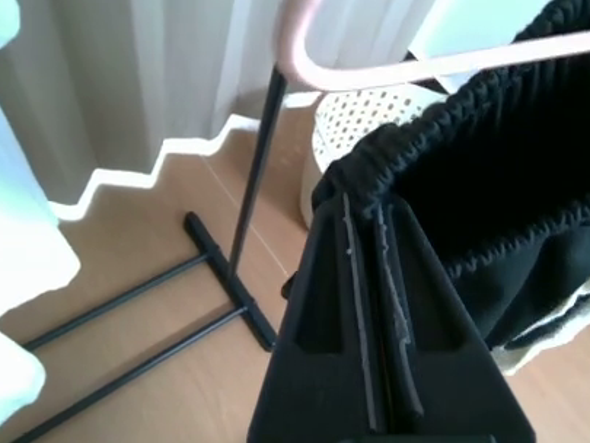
The z-distance from the camera to the point at column 29, row 120 is 36 inches.
Between the point at column 83, row 10 and the point at column 210, row 394, the one closer to the camera is the point at column 83, row 10.
Between the point at column 461, row 31 and the point at column 9, row 161, the greater distance from the camera belongs to the point at column 461, row 31.
The point at column 560, row 420 has a depth from the camera of 46 inches.
The 3D distance between the point at column 83, row 10 and the point at column 29, row 120 comes to 9 inches.
Measured point to point, the point at column 461, row 31 and the point at column 560, row 420 are 47 inches apart.
The camera is separated from the point at column 120, row 279 by 44 inches.
Straight-line distance, the point at column 210, row 394 to the point at column 120, row 279: 14 inches.
